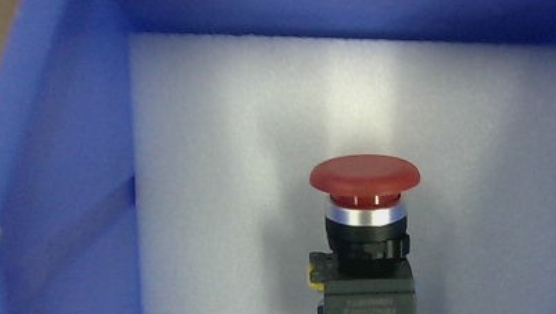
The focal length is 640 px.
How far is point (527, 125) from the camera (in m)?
0.25
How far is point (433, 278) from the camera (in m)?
0.26
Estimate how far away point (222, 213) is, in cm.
25.0
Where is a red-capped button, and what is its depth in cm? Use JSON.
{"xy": [368, 179], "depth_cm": 21.4}
